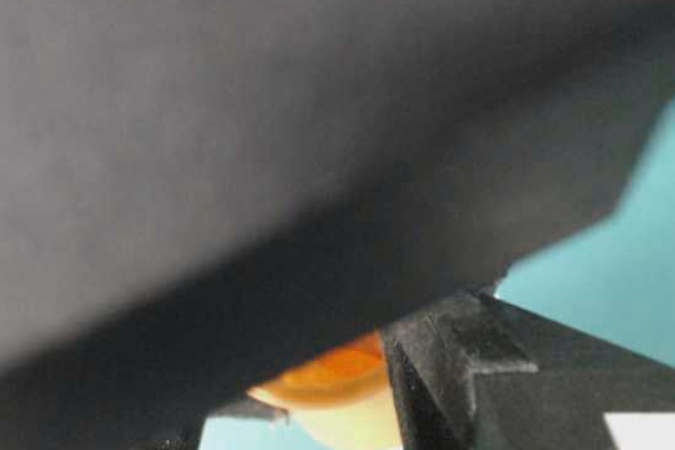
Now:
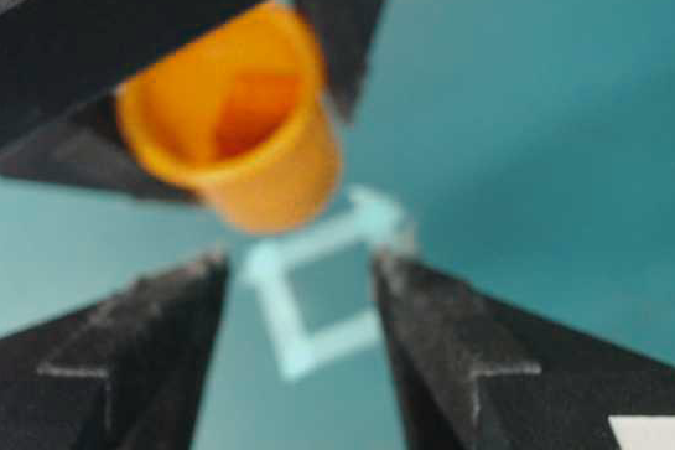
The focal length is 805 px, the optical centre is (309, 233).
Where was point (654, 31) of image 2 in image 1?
out of view
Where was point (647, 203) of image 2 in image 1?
out of view
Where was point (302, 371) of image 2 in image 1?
out of view
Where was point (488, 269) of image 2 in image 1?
hidden
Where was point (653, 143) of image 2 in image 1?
out of view
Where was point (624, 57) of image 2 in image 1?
out of view
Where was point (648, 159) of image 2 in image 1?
out of view
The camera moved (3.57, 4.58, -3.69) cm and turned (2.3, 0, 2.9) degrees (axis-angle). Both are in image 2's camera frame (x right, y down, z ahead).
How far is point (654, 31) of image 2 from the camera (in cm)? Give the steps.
Same point in image 1: out of view, so can't triangulate
Depth ≈ 35.2 cm
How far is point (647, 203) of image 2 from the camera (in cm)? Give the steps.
Same point in image 1: out of view, so can't triangulate
Depth ≈ 32.8 cm
